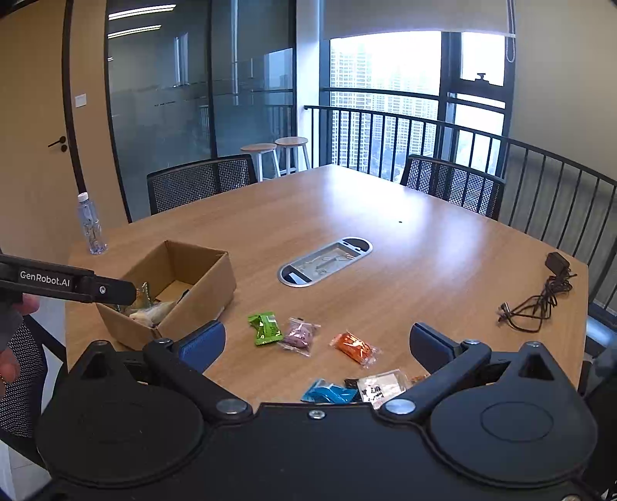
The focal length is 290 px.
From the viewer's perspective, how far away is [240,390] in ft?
1.202

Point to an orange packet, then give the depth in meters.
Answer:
(355, 349), 0.413 meters

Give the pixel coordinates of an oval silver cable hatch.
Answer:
[326, 260]

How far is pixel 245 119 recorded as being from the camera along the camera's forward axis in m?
2.285

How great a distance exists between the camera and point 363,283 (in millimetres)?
582

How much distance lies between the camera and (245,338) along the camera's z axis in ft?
1.491

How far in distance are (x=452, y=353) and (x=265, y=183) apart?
3.634 feet

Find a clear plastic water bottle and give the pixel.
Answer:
(91, 226)

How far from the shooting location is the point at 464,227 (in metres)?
0.804

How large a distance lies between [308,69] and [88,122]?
1.982m

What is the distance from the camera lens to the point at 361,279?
0.592m

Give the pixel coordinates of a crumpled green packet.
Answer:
(265, 328)

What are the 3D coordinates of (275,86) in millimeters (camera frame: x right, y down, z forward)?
(-372, -1554, 2320)

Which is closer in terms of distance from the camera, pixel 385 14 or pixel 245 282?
pixel 245 282

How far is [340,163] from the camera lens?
2.485 meters

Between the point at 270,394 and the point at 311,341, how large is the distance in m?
0.111

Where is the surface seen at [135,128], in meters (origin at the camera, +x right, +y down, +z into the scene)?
(-1.343, -0.942, 1.690)

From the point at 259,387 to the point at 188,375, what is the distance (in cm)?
34.5

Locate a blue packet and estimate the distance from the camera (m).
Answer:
(328,393), 0.343 m

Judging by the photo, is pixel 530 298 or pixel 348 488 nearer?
pixel 348 488

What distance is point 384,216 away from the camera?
2.804 ft

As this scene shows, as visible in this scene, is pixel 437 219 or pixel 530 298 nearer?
pixel 530 298
